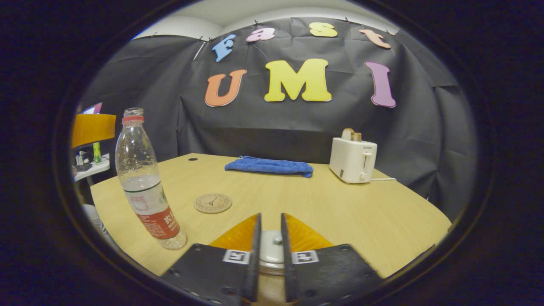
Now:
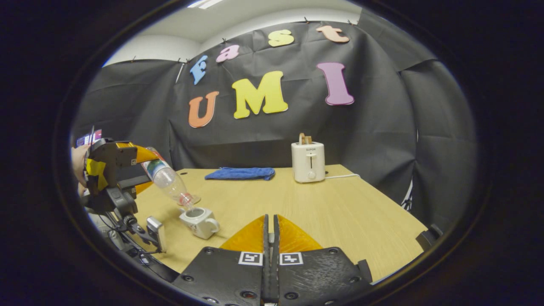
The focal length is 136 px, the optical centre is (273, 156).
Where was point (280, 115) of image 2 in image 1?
[321, 105]
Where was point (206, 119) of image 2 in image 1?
[228, 98]
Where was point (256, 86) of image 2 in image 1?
[295, 70]
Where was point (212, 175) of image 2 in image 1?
[234, 165]
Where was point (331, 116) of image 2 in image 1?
[372, 116]
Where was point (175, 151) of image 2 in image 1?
[182, 132]
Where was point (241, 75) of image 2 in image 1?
[277, 57]
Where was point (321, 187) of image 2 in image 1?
[369, 189]
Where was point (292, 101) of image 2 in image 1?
[336, 93]
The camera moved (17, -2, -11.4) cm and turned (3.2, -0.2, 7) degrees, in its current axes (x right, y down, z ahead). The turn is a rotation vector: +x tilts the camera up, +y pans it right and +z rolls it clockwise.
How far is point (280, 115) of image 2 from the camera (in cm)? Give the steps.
In image 1: (321, 105)
Lens distortion: too large to triangulate
Estimated depth ~ 73.4 cm
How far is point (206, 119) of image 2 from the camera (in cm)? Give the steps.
In image 1: (228, 98)
Lens distortion: too large to triangulate
Estimated depth ~ 88.9 cm
